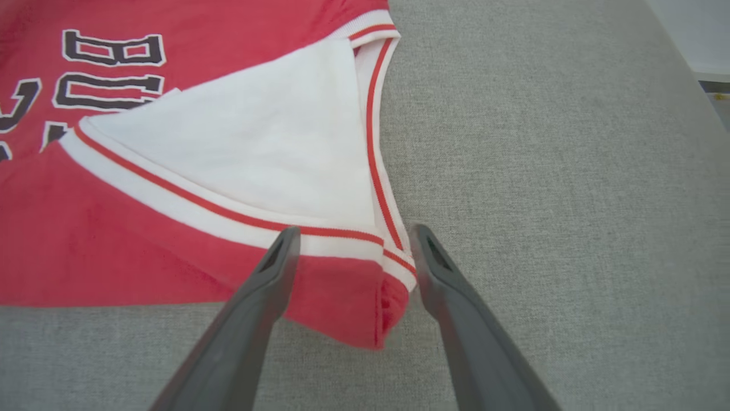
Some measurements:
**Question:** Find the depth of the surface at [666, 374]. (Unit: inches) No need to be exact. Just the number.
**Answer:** 5

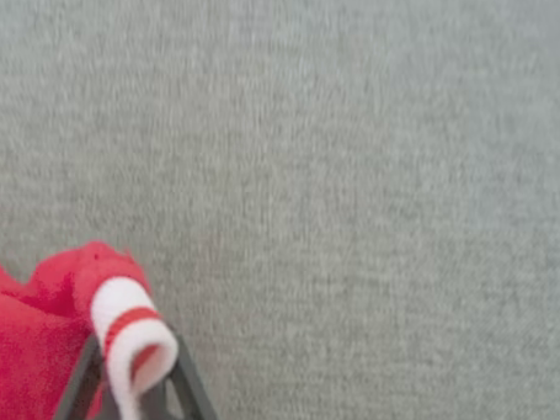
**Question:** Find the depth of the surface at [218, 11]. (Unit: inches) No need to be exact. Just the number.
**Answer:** 7

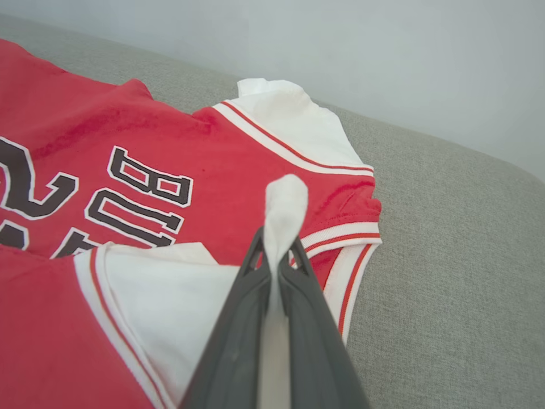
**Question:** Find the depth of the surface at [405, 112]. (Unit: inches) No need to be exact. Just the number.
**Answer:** 18

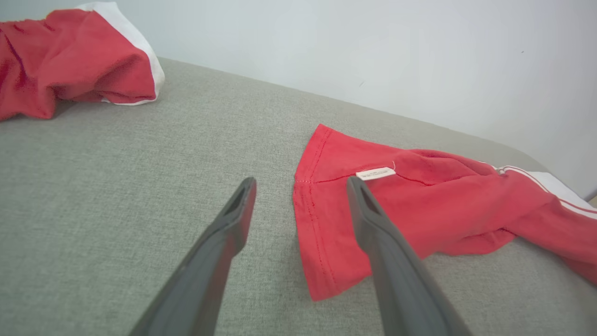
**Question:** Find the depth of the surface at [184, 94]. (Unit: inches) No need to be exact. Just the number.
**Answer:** 11

